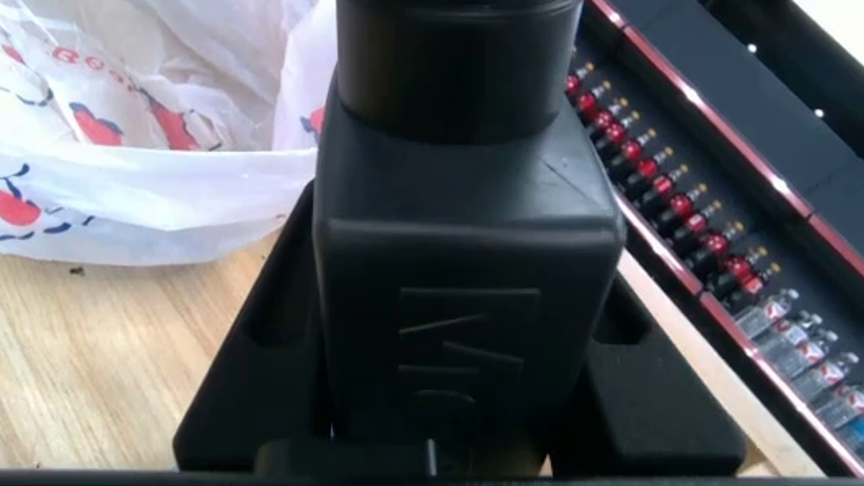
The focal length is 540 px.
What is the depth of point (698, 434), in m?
0.066
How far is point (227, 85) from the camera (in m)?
0.432
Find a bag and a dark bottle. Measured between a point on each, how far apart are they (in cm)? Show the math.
Bag: pixel (103, 44), depth ≈ 35.2 cm
Dark bottle: pixel (705, 263), depth ≈ 169.7 cm
Difference in the image plane ≈ 123.1 cm
Depth difference = 169.7 - 35.2 = 134.5 cm
Straight-line distance = √(difference in the image plane² + depth difference²) = √(123.1² + 134.5²) = 182.3 cm
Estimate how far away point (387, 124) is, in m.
0.066
